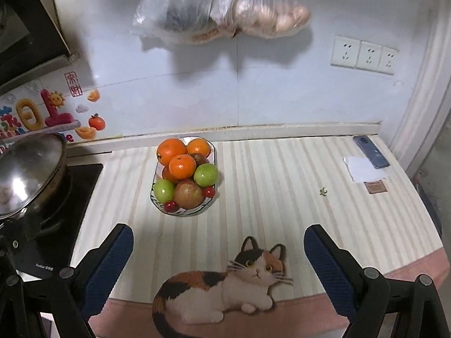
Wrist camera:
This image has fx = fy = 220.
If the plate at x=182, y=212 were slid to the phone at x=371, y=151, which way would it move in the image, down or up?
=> up
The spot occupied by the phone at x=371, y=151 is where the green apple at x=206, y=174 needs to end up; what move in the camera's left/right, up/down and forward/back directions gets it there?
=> 21.5 inches to the right, then 2.6 inches up, then 4.4 inches forward
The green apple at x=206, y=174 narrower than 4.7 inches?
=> yes
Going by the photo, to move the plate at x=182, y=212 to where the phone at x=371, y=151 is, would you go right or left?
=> right
